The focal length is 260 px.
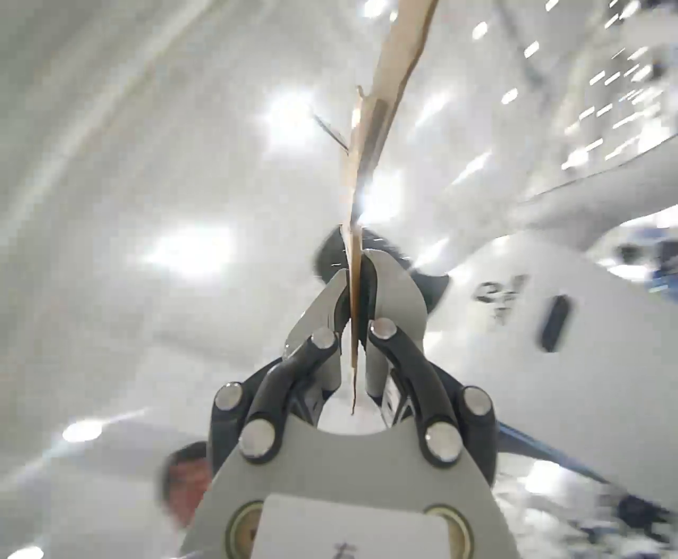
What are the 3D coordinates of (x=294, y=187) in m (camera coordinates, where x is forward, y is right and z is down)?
(3.412, -0.766, -1.034)

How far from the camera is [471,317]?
1.093 ft

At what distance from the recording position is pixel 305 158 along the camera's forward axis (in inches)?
132.42

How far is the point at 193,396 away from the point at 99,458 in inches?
64.01

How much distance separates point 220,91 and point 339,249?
12.144 ft

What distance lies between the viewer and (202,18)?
2.864 meters

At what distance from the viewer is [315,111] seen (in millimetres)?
3300

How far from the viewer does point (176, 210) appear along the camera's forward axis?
128.85 inches

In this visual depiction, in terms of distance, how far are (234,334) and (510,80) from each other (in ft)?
18.806

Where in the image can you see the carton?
[371,132]

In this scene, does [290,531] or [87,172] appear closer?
[290,531]

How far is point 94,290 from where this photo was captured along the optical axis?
3123 mm

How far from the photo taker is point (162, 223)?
10.707ft

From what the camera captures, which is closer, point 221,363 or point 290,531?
point 290,531

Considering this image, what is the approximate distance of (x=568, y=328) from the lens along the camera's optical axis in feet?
0.930

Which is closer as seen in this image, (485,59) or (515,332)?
(515,332)

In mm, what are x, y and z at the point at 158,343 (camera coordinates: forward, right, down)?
(3635, -2971, 1223)

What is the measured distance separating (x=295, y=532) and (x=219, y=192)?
3.840m
